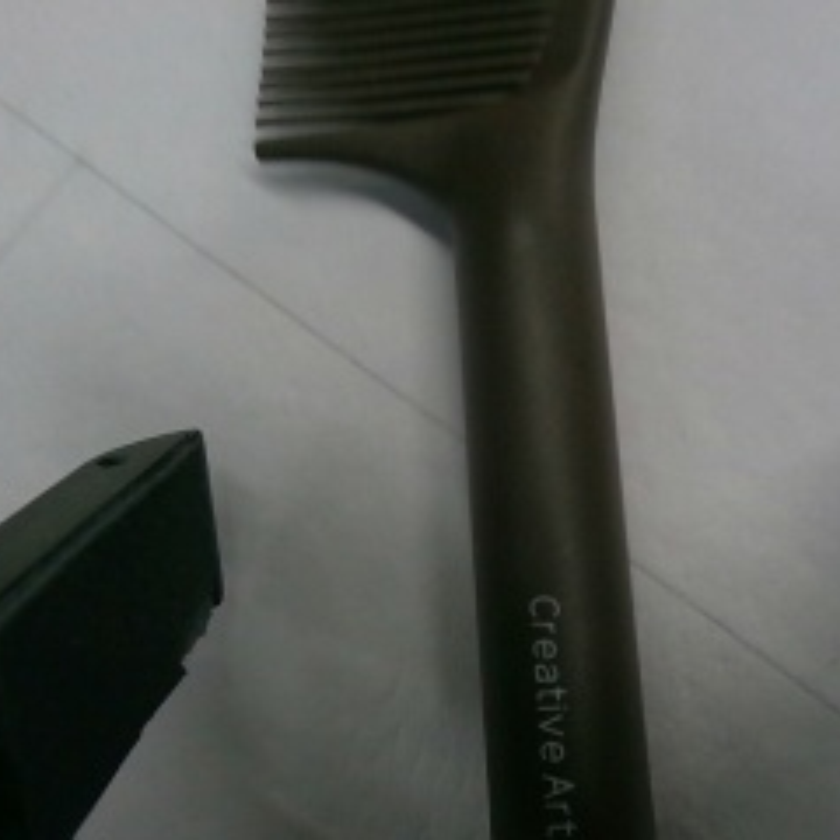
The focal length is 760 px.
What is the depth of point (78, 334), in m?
0.108
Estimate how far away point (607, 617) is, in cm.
9.1
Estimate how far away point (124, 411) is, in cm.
10.7
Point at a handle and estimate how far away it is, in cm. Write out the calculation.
Position in the image: (561, 659)
Opposite edges: (475, 516), (622, 507)
Size in pixels = sqrt((622 - 475)^2 + (516 - 507)^2) = 147 px
Physical size: about 1.8 cm
Distance = focal length * physical size / size in pixels = 760 * 1.8 / 147 = 9.3 cm
